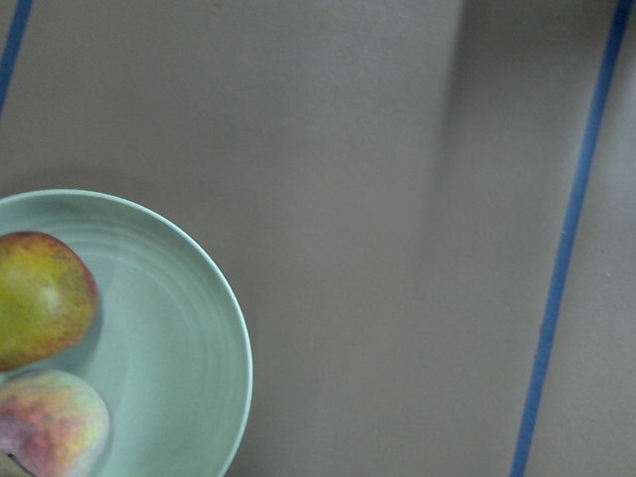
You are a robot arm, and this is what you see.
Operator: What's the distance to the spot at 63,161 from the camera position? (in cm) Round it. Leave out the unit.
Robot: 31
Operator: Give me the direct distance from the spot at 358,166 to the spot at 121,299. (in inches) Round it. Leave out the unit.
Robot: 7
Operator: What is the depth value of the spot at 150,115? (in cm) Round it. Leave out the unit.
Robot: 31
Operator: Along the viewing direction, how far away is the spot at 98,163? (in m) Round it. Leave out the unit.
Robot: 0.31
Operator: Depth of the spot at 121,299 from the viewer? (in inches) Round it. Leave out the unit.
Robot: 12
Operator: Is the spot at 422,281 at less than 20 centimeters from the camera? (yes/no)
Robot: No.
